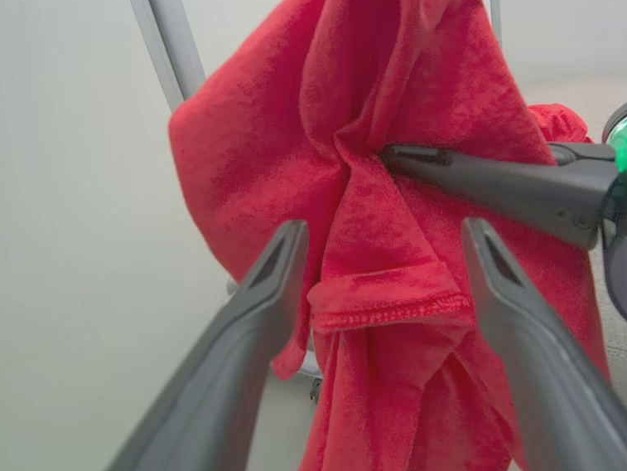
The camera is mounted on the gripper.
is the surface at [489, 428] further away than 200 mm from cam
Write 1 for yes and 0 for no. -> 0
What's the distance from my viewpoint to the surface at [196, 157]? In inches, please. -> ~5.9 in.
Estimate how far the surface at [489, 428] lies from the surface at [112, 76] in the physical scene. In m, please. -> ~0.596 m.
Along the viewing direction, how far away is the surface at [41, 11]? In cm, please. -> ~49.5 cm.
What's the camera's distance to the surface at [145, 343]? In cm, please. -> ~65.8 cm.
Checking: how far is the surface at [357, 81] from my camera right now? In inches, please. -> ~5.3 in.
